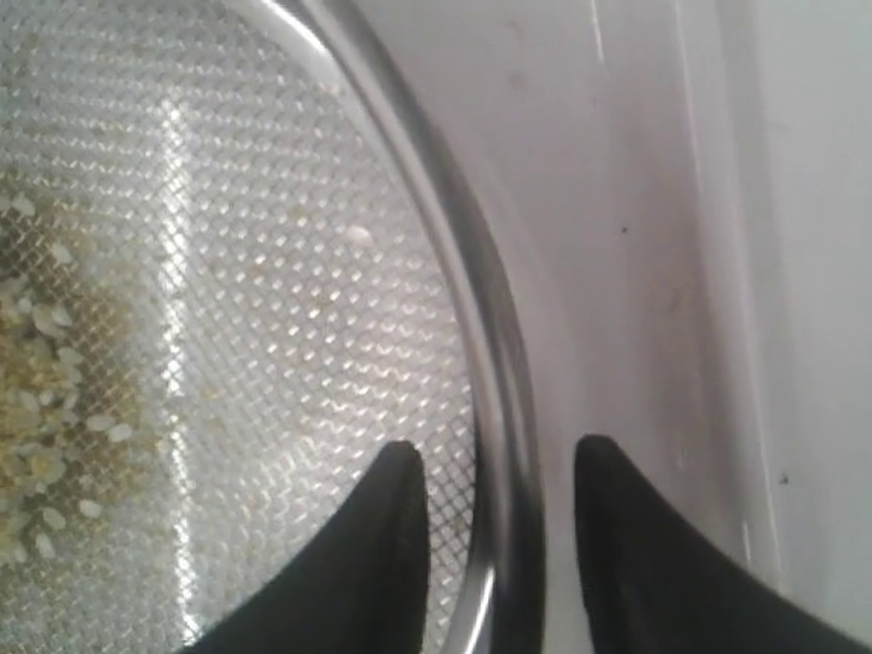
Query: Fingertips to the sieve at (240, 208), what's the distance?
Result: 73 mm.
